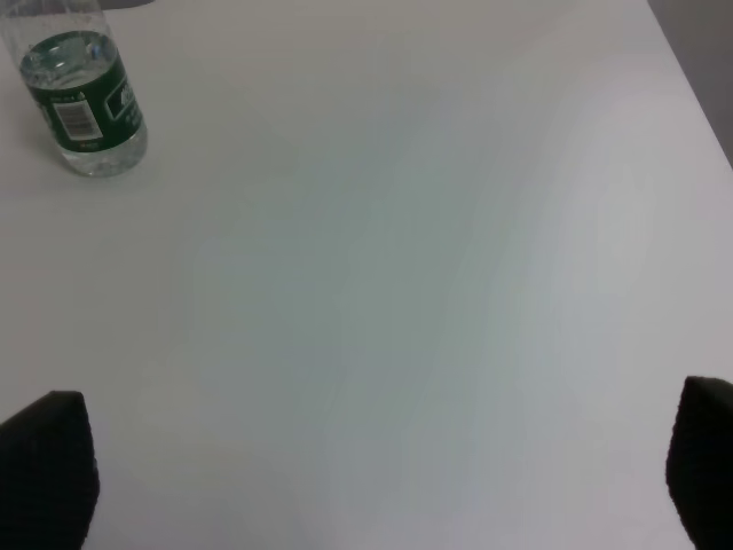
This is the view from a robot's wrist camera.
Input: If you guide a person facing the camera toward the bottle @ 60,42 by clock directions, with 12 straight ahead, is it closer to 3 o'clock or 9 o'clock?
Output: 3 o'clock.
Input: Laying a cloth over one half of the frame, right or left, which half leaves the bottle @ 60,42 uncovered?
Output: Right.
